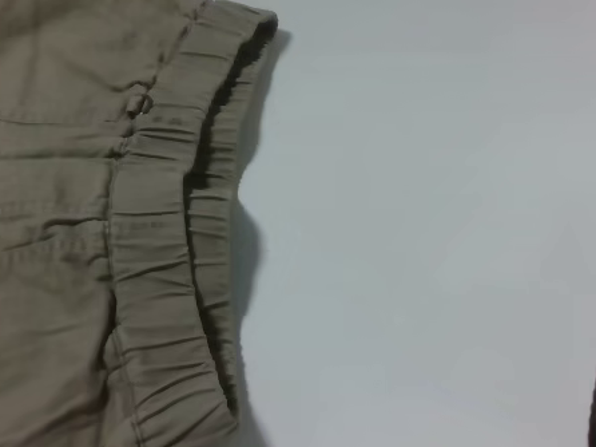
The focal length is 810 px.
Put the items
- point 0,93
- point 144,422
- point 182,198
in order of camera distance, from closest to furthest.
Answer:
point 144,422, point 182,198, point 0,93

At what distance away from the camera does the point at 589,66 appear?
58.0cm

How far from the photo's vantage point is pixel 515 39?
597 millimetres

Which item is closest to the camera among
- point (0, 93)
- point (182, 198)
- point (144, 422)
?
point (144, 422)

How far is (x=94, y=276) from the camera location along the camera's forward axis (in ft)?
1.430

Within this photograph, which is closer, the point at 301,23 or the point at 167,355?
the point at 167,355

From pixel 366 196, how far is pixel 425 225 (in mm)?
40

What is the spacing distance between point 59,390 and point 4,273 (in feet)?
0.283

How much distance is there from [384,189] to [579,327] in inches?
5.31

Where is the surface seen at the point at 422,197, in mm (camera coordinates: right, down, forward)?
(76, -16, 500)

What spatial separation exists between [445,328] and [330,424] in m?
0.084

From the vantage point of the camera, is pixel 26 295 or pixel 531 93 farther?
pixel 531 93

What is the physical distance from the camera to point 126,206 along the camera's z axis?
1.478 feet

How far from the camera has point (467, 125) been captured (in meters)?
0.540

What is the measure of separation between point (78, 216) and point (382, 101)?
220 millimetres

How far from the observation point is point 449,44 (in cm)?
59.1

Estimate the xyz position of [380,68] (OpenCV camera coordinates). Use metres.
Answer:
(0.058, -0.109, 0.573)

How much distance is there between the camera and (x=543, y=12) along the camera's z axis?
0.618 m

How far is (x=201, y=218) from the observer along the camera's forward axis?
45.2 centimetres

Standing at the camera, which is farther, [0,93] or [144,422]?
[0,93]

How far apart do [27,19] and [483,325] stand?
0.391 m

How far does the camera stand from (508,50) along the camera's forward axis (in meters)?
0.589

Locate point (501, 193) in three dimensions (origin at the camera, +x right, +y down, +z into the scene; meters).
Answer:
(0.124, -0.019, 0.503)
